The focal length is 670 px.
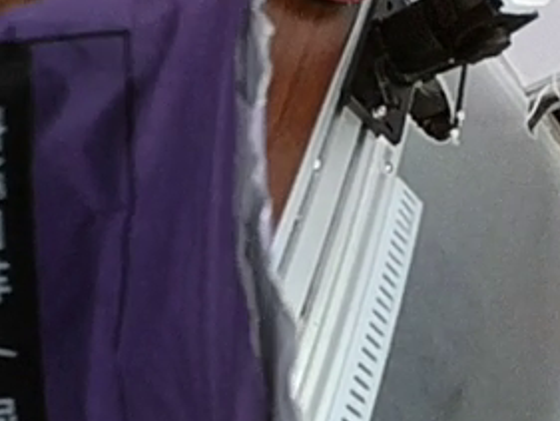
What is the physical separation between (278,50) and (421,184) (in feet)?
0.58

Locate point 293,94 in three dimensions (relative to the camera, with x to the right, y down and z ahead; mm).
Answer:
(11, -89, 511)

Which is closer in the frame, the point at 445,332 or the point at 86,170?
the point at 86,170

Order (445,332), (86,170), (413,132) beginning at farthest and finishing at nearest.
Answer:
(413,132) → (445,332) → (86,170)

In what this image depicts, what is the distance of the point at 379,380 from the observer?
0.48m

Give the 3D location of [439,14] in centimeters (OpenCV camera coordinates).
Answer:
(13.5, -16.4, 53.9)

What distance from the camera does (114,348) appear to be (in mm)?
112

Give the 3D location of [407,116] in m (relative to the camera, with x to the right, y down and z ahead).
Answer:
(0.118, -0.087, 0.612)

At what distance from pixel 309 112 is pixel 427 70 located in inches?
5.16

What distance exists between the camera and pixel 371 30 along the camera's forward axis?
23.54 inches

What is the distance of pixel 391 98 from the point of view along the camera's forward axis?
577 mm

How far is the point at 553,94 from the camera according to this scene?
2.685 ft

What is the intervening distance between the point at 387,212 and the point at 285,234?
11.2 centimetres

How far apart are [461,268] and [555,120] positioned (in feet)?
1.36

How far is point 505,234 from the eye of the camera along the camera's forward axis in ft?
2.24

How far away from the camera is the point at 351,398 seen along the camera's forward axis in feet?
1.49

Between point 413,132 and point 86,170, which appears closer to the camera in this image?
point 86,170

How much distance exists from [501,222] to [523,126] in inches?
7.20

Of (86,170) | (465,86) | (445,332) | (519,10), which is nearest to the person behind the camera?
(86,170)

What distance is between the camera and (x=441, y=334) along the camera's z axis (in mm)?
548

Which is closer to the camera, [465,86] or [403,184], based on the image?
[403,184]

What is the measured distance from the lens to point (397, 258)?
53.5 centimetres

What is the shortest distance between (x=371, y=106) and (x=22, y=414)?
19.01 inches
